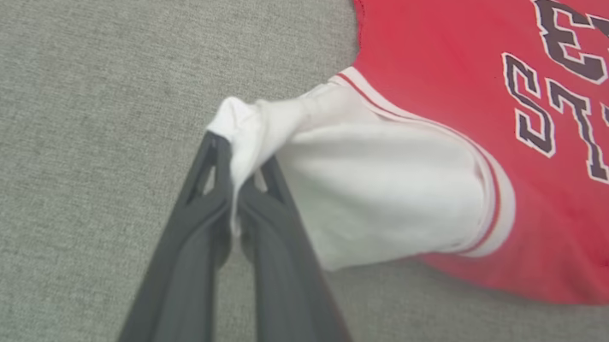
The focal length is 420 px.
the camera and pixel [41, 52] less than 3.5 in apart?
no
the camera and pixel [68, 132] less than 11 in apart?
yes
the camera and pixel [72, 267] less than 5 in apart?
no
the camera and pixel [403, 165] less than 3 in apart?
no
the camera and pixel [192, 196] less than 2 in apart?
no
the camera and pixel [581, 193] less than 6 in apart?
no
